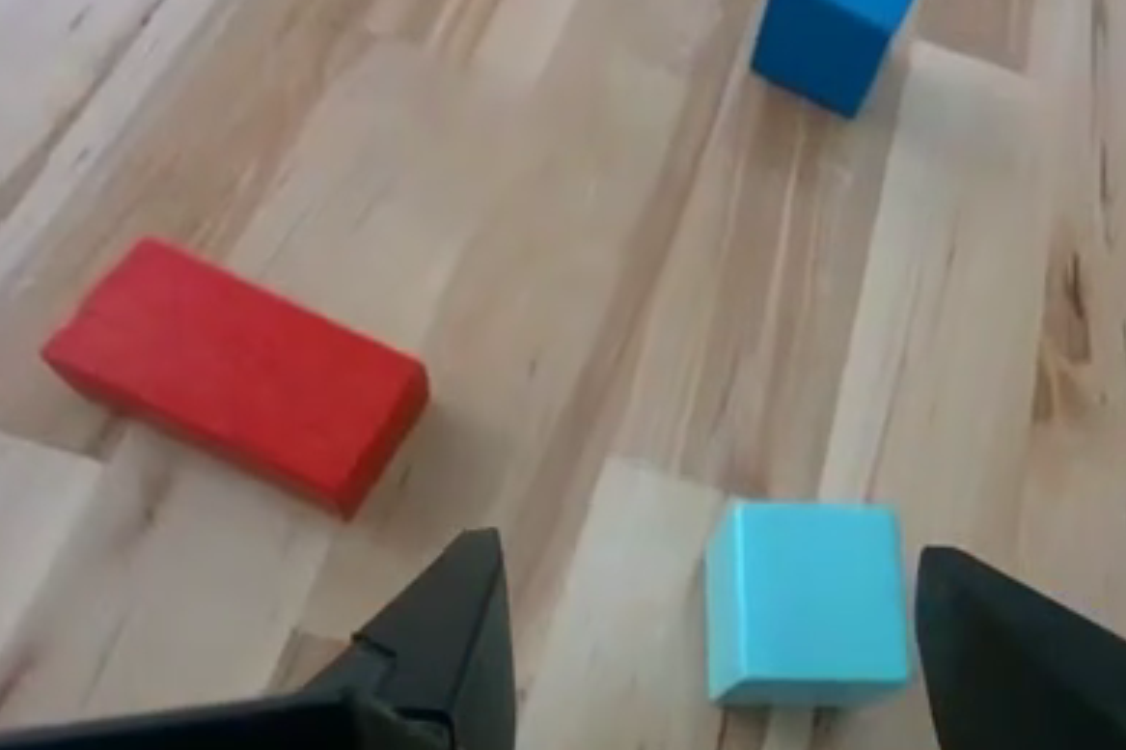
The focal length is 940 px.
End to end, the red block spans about 2.4 inches.
